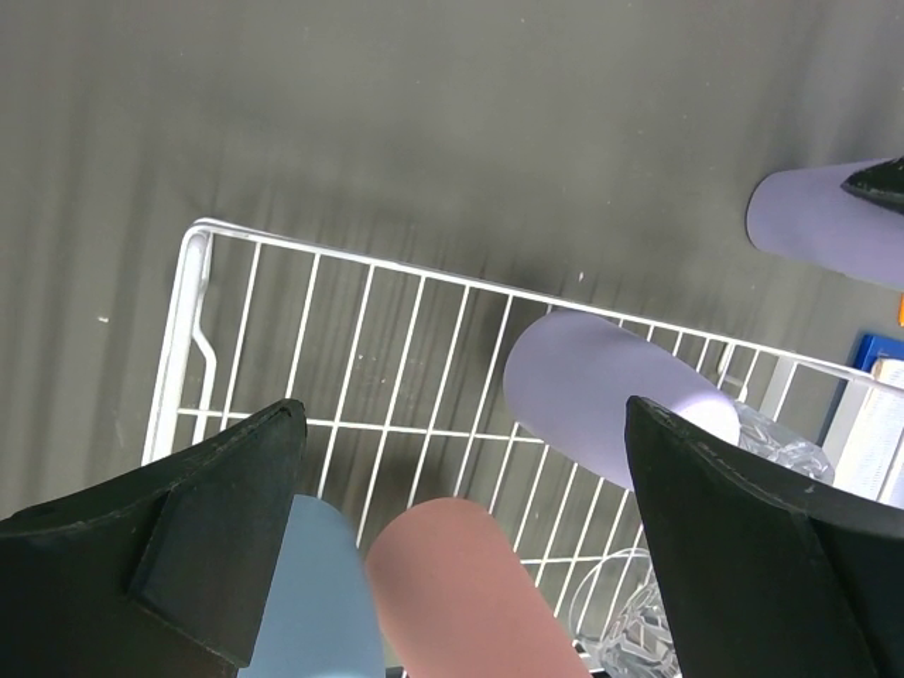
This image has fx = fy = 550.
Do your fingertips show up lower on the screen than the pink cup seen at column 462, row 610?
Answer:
No.
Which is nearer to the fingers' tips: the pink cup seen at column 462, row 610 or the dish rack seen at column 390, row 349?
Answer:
The pink cup.
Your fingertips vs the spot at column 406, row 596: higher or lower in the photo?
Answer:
Higher.
